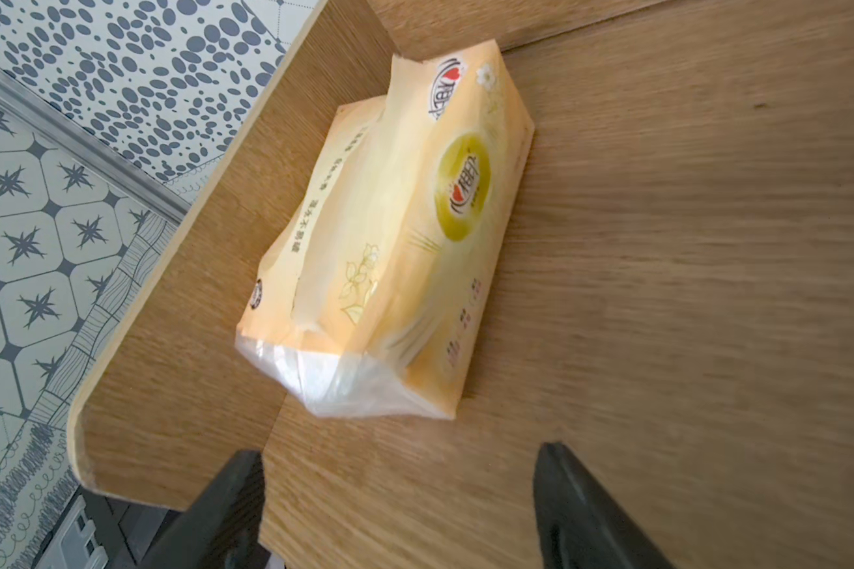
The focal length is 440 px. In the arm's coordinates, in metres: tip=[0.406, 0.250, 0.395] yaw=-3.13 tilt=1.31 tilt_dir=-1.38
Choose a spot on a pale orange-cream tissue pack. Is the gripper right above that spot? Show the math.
Pale orange-cream tissue pack: at (359, 324)
Where the gripper would land: (499, 526)
Error right in the picture ≈ -0.018 m
Error up in the picture ≈ 0.044 m
Picture right, in the arm's axes = (cos(yaw), sin(yaw)) = (cos(-3.13), sin(-3.13)) = (-1.000, -0.012)
Picture up, in the arm's axes = (-sin(yaw), cos(yaw)) = (0.012, -1.000)
Move = error right × picture right + error up × picture up = -0.018 × (-1.000, -0.012) + 0.044 × (0.012, -1.000) = (0.019, -0.044) m
Goal = tip + move = (0.406, 0.250) + (0.019, -0.044) = (0.425, 0.206) m
Distance to move = √(0.019² + (-0.044)²) = 0.048 m
Lined up (within 0.02 m)? 0.048 ≥ 0.02, so no
